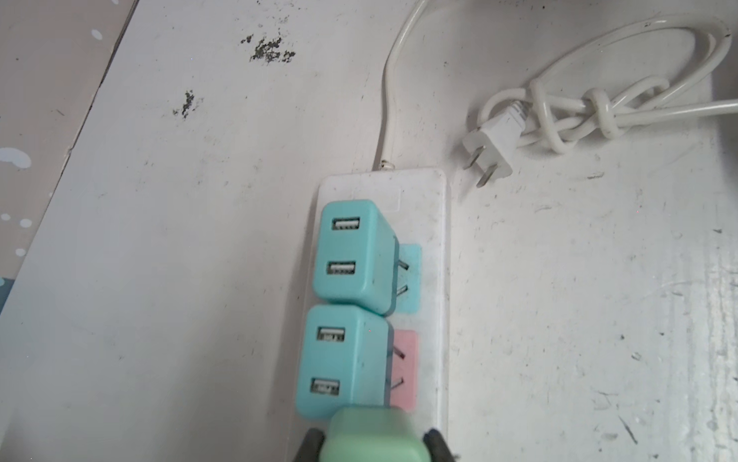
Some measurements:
How much larger is the depth of the spot at (200, 220) than that of the spot at (444, 335) in inches? No need to be exact. Just the number.
Answer:
4
How much larger is the depth of the spot at (229, 258) than that of the spot at (266, 451) in inches? No need to be exact. Just the number.
Answer:
2
Please identify which of the spot at (104, 367) and the spot at (293, 440) is nearest the camera.
Answer:
spot at (293, 440)
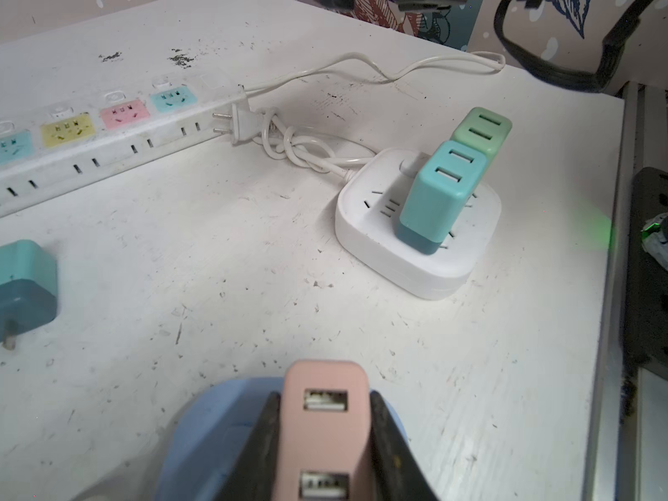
How much larger is the depth of the spot at (343, 121) than that of the spot at (518, 406) in inches? No need to be exact. Just the number.
Answer:
6
How much larger is the depth of the spot at (176, 42) than that of the spot at (314, 330) in inches? No need to be exact. Just the number.
Answer:
8
Please identify which of the spot at (332, 465) and the spot at (231, 54) is nearest the camera.
Answer:
spot at (332, 465)
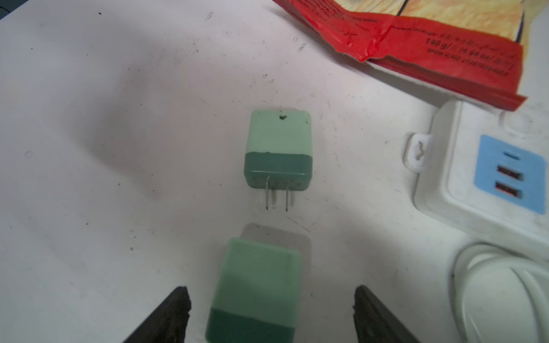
How much larger is the depth of the spot at (129, 233) than that of the spot at (374, 302) in inches? No need to be exact. Just the number.
Answer:
2
How much larger is the depth of the spot at (30, 14) than that of the spot at (265, 146) in inches? No need to be exact. Just the number.
Answer:
3
Please identify which of the spot at (195, 331) and the spot at (267, 327) is nearest the camera.
Answer:
spot at (267, 327)
